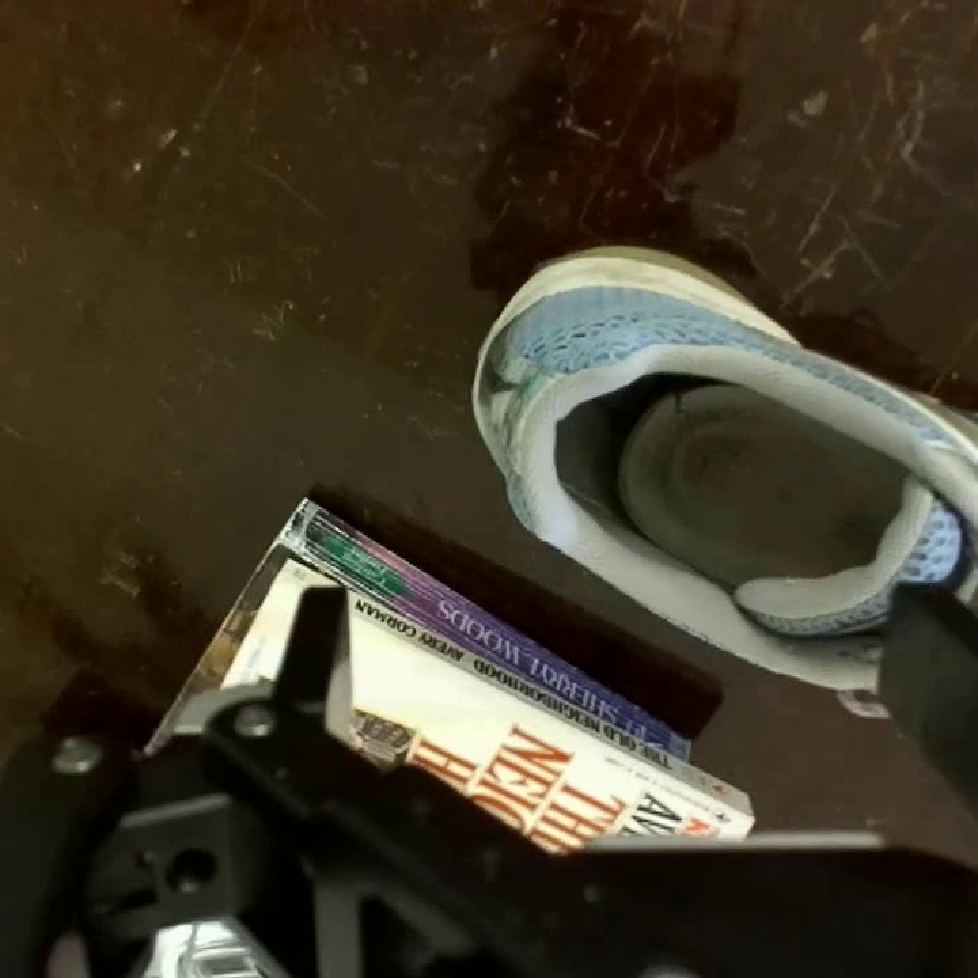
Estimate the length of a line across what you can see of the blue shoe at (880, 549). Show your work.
Actual span: about 7.2 cm
Edge pixels: (827, 686), (938, 402)
Apparent span = sqrt((938 - 827)^2 + (686 - 402)^2) = 305 px
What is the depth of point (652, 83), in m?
0.29
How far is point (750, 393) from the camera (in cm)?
26.9
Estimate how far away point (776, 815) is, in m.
0.38
